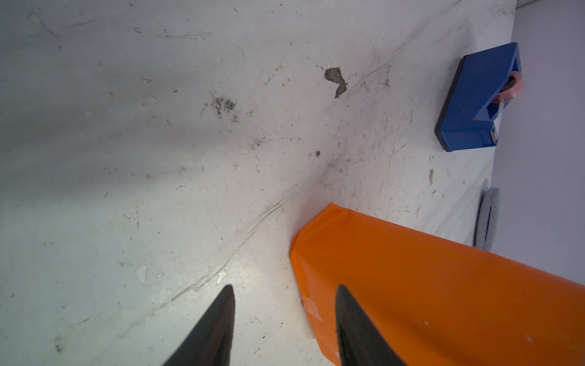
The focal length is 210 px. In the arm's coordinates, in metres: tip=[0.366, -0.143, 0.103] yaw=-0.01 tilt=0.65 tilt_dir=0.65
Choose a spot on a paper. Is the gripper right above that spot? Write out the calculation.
Paper: pixel (427, 285)
Where the gripper would land: (228, 238)
Offset right in the image ~ 0.094 m
Offset up in the image ~ -0.014 m
Image right, in the arm's axes = (cos(yaw), sin(yaw)) = (cos(-0.01), sin(-0.01)) = (1.000, -0.010)
Image up, in the arm's axes = (-sin(yaw), cos(yaw)) = (0.010, 1.000)
Move = offset right * image right + offset up * image up = 0.094 * (1.000, -0.010) + (-0.014) * (0.010, 1.000) = (0.094, -0.015) m
Target = tip + move = (0.366, -0.143) + (0.094, -0.015) = (0.460, -0.158) m
Length of the move = sqrt(0.094**2 + (-0.015)**2) = 0.095 m
Lined up (within 0.02 m)? 0.095 >= 0.02, so no
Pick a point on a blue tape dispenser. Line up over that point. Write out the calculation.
Blue tape dispenser: pixel (474, 101)
Where the gripper would land: (228, 238)
Offset right in the image ~ 0.367 m
Offset up in the image ~ 0.145 m
Image right, in the arm's axes = (cos(yaw), sin(yaw)) = (cos(-0.01), sin(-0.01)) = (1.000, -0.010)
Image up, in the arm's axes = (-sin(yaw), cos(yaw)) = (0.010, 1.000)
Move = offset right * image right + offset up * image up = 0.367 * (1.000, -0.010) + 0.145 * (0.010, 1.000) = (0.368, 0.141) m
Target = tip + move = (0.366, -0.143) + (0.368, 0.141) = (0.734, -0.002) m
Length of the move = sqrt(0.368**2 + 0.141**2) = 0.394 m
Lined up before the move (within 0.02 m)? 0.394 >= 0.02, so no
